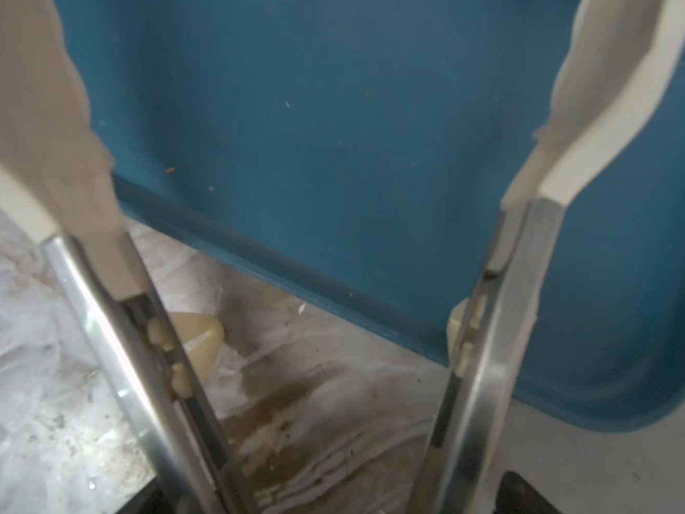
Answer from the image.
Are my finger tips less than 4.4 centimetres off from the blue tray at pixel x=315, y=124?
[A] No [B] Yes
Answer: A
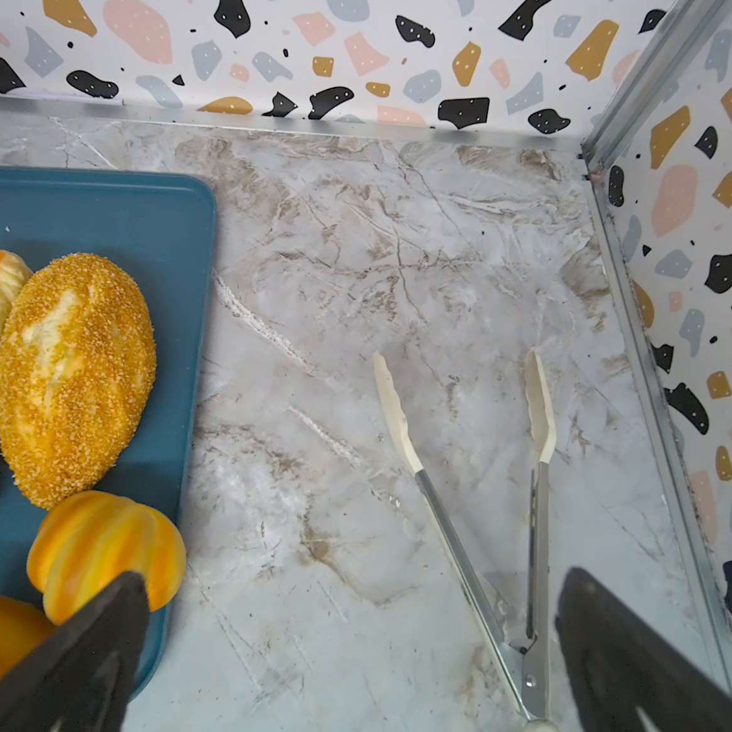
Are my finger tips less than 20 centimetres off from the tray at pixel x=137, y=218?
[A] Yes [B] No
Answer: B
